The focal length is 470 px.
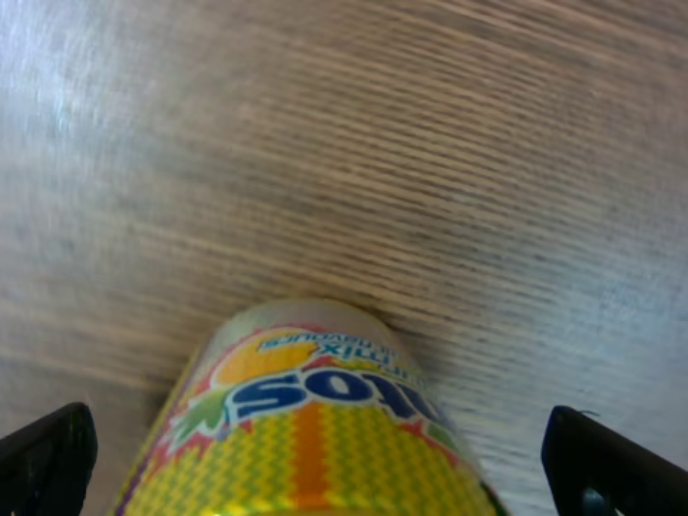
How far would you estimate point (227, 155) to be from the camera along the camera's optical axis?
10.6 cm

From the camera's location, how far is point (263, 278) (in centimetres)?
11.2

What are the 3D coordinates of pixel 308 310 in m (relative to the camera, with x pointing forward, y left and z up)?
(0.105, 0.008, -0.012)

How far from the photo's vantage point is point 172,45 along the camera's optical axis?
0.100 m

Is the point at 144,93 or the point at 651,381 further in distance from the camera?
the point at 651,381

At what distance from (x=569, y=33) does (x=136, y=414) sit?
13.9 centimetres

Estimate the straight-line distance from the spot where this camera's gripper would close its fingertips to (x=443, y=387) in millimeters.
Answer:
42

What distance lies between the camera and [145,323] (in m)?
0.111

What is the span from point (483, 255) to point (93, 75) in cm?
10.0

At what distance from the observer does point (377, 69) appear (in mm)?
106

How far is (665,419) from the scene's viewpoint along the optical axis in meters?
0.131

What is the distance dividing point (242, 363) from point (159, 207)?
4.7cm

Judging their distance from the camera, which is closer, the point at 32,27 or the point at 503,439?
the point at 32,27

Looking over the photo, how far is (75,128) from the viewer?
0.101m

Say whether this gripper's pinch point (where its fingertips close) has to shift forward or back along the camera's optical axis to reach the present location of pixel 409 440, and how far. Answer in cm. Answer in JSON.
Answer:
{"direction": "back", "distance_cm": 3.0}

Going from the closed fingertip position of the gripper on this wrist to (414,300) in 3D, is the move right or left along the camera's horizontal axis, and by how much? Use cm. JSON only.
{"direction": "right", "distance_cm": 2.3}

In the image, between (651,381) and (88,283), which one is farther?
(651,381)

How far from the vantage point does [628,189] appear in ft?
0.386

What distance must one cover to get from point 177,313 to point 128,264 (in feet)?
0.054

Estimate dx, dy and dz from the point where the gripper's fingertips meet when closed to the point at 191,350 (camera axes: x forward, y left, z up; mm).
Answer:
(19, 33, 12)

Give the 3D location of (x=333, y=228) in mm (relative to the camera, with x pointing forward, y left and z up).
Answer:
(112, 3, 7)

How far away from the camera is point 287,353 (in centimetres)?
8.2

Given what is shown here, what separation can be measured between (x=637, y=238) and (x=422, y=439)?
88 millimetres

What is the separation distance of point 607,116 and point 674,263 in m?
0.042

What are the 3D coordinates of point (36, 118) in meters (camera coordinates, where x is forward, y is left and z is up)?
(0.100, 0.069, 0.031)
